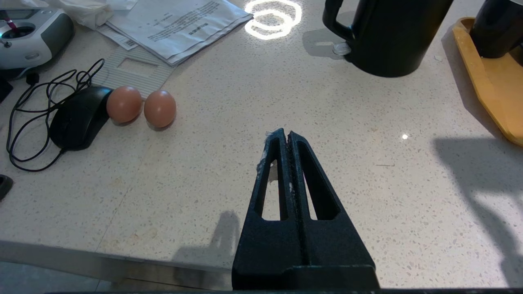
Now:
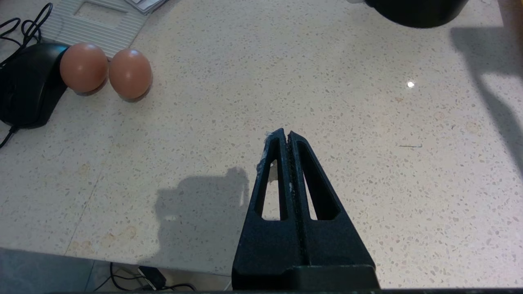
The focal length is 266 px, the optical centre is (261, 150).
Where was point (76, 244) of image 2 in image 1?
[105, 242]
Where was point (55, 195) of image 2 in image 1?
[91, 203]
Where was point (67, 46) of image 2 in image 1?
[111, 89]
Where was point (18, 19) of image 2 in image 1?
[75, 70]
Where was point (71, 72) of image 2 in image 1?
[114, 107]
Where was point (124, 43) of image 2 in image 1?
[155, 88]
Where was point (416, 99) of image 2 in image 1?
[388, 129]
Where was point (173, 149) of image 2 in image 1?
[190, 167]
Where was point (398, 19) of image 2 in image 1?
[371, 71]
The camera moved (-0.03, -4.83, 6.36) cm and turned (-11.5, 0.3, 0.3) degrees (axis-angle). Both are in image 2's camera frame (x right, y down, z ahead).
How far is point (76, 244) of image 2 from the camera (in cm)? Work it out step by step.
Same point in image 1: (105, 242)
Lens distortion: small
Corrected for the turn = (105, 242) rotated by (11.5, -0.3, -0.3) degrees = (111, 186)
Shift in y = 186 - 244 = -58 px
Pixels from centre = 186 - 150 = 36 px
Depth = (focal length × move down - pixels from centre × move ahead) / shift = (266 × (-4.83) - 36 × 6.36) / (-58) = (-1284.78 - 228.96) / (-58) = -1513.74 / (-58) = 26.1 cm
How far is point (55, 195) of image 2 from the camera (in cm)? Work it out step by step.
Same point in image 1: (91, 203)
Lens distortion: small
Corrected for the turn = (91, 203) rotated by (11.5, -0.3, -0.3) degrees = (93, 150)
Shift in y = 150 - 195 = -45 px
Pixels from centre = 150 - 150 = 0 px
Depth = (focal length × move down - pixels from centre × move ahead) / shift = (266 × (-4.83) - 0 × 6.36) / (-45) = (-1284.78 - 0) / (-45) = -1284.78 / (-45) = 28.6 cm
